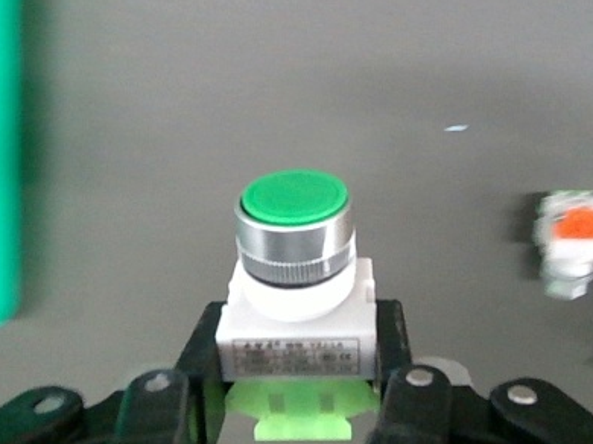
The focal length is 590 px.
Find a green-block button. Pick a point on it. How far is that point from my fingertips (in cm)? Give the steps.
Where the fingertips would meet: pixel (305, 360), depth ~ 16.4 cm
Green-block button: pixel (292, 198), depth ~ 13.3 cm
Ahead = object depth - fingertip depth = 13.3 - 16.4 = -3.1 cm
Right of the fingertips ~ -0.1 cm
Down from the fingertips ~ -4.8 cm
Total distance = sqrt(ahead**2 + right**2 + down**2) = sqrt((-3.1)**2 + (-0.1)**2 + (-4.8)**2) = 5.7 cm
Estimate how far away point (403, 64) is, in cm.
35.1
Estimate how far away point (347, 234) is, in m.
0.133
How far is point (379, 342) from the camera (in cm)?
13.4
